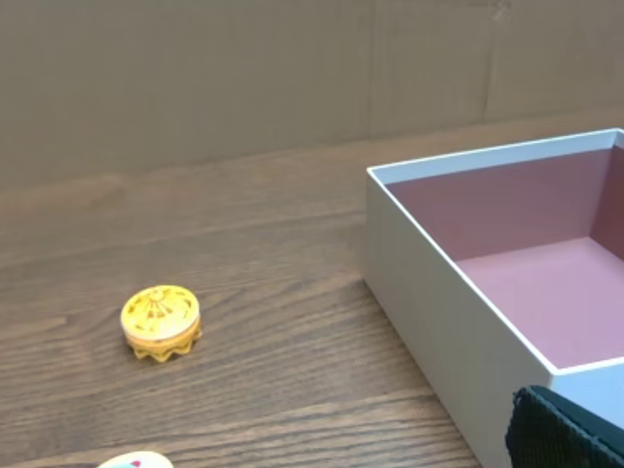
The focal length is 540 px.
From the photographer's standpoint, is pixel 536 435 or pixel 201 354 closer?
pixel 536 435

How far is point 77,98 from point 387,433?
0.438 meters

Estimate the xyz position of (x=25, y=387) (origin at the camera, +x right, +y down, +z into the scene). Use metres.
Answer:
(-0.177, 0.096, 0.318)

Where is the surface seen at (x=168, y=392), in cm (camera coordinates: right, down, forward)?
(-8.6, 9.4, 31.6)

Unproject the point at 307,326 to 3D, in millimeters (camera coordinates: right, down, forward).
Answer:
(-4, 62, 367)

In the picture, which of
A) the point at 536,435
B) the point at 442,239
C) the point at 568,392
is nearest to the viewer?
the point at 536,435

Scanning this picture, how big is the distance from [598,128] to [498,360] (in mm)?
501

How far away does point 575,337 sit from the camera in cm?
35.4

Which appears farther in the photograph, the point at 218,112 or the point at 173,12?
the point at 218,112

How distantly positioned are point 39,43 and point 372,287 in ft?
1.282

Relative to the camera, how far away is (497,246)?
16.78 inches

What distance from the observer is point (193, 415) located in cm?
30.2

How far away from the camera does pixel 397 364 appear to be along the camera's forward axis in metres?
0.337

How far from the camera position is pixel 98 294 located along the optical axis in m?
0.397

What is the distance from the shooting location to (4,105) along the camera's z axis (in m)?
0.508

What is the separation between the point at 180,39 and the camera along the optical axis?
1.720 ft

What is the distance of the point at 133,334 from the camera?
326 millimetres

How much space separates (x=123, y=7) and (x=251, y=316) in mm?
330

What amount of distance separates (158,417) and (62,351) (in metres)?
0.094

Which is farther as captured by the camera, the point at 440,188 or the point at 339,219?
the point at 339,219

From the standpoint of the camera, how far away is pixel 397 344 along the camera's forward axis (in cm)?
35.1

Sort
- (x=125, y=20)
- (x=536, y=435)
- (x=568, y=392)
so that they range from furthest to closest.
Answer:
1. (x=125, y=20)
2. (x=568, y=392)
3. (x=536, y=435)

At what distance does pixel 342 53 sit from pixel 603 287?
33.8 cm
